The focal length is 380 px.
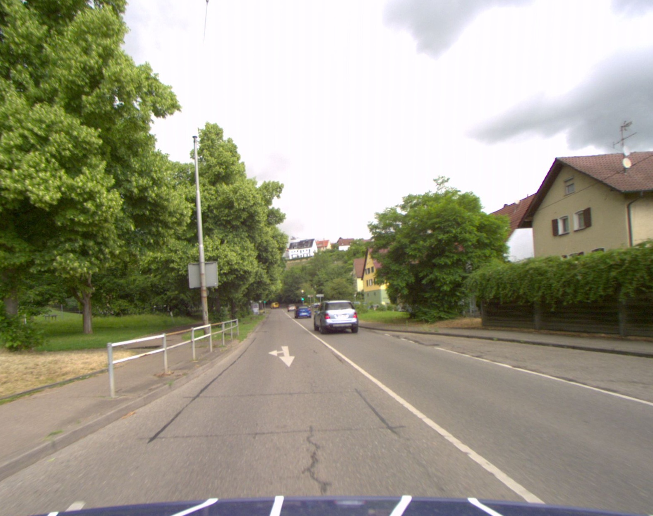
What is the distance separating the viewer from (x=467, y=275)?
18.7 m

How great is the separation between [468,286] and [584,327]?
489cm

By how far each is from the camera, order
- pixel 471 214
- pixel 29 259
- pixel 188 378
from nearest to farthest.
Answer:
pixel 188 378 < pixel 29 259 < pixel 471 214

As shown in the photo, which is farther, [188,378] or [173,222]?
[173,222]

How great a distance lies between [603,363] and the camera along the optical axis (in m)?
9.16

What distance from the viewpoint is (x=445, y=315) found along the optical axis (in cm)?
1988

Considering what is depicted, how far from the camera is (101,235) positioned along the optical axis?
8.72 meters

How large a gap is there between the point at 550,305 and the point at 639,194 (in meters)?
14.5

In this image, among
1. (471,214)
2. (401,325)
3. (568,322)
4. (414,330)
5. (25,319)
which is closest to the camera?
(25,319)

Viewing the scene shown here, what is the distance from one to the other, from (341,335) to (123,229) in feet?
40.8

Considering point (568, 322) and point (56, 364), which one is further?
point (568, 322)

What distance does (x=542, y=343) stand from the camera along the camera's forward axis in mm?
11958

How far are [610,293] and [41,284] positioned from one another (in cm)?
3217

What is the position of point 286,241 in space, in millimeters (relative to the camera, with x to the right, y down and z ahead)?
(-4280, -1487, 37958)

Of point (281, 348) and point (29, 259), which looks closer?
point (29, 259)

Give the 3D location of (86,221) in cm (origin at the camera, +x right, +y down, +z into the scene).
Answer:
(-547, -83, 809)

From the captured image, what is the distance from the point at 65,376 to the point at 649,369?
12.5 m

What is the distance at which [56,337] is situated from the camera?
2495 centimetres

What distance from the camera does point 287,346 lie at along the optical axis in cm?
1477

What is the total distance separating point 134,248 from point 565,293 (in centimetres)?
1331

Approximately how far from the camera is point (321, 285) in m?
66.9

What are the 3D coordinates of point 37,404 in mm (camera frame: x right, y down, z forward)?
(-4991, 2492, 5652)

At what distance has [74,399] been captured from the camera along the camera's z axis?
6064mm
